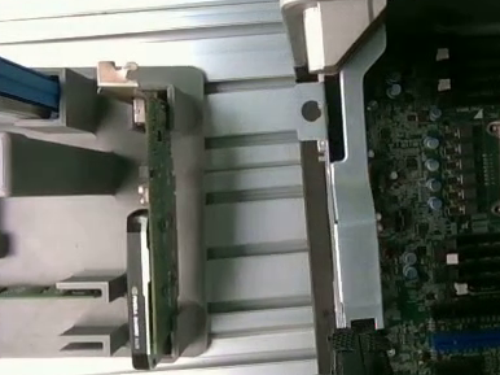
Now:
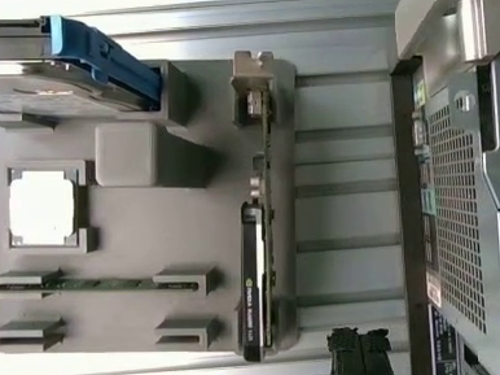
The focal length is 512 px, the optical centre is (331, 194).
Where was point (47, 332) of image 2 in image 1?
out of view
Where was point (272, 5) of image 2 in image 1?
[182, 12]
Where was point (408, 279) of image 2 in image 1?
[315, 286]
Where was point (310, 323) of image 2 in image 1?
[221, 329]
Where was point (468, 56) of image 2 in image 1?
[311, 66]
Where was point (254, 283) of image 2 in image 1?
[140, 291]
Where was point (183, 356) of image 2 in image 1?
[94, 362]
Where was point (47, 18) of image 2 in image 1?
out of view
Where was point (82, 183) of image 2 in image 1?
out of view
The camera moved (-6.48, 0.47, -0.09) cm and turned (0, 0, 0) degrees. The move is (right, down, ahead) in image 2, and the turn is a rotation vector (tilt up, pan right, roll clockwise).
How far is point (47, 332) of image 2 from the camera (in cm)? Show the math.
Match in image 1: out of view, so can't triangulate
Estimated depth ≈ 34.2 cm
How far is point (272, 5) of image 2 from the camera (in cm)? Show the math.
Match in image 1: (182, 12)
Lens distortion: small
Corrected for the turn = (182, 12) rotated by (0, 0, 0) degrees = (182, 12)
Parallax in x = 182 - 272 = -90 px
Pixels from centre = 182 - 331 = -149 px
Depth = (focal length * move right - pixels from centre * move ahead) / parallax = (512 * (-6.48) - (-149) * (-0.09)) / (-90) = (-3317.76 - 13.41) / (-90) = -3331.17 / (-90) = 37.0 cm
